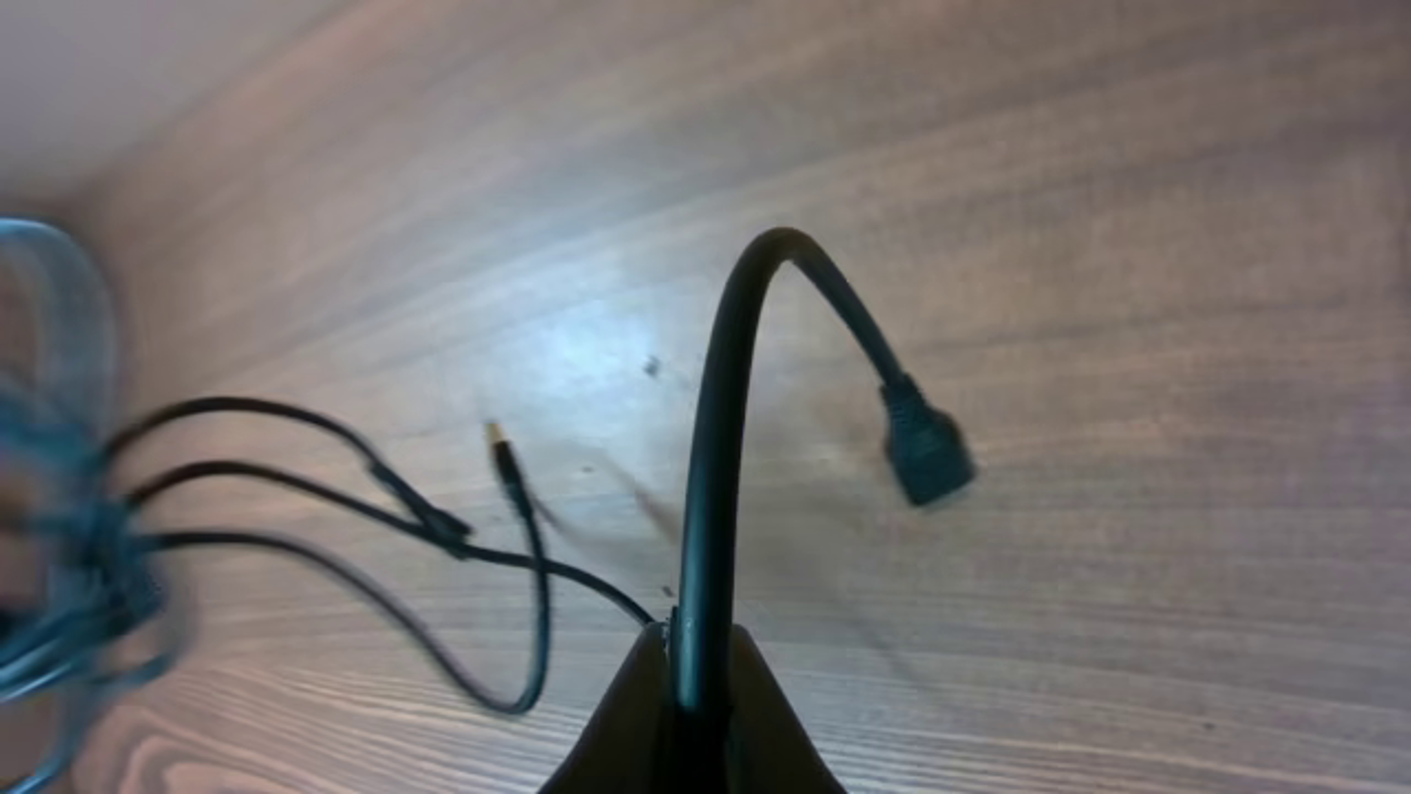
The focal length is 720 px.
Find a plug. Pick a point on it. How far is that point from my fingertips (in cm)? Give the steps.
Where the fingertips would meet: pixel (696, 658), depth ≈ 9.5 cm
Plug: pixel (929, 453), depth ≈ 32.2 cm
Ahead = object depth − fingertip depth = 32.2 − 9.5 = 22.7 cm
Right of the fingertips ≈ 10.4 cm
Down from the fingertips ≈ -0.9 cm
Total distance = √(ahead² + right² + down²) = √(22.7² + 10.4² + (-0.9)²) = 25.0 cm
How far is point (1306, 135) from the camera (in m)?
0.258
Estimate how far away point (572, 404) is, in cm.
42.6
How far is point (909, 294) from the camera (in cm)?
32.9
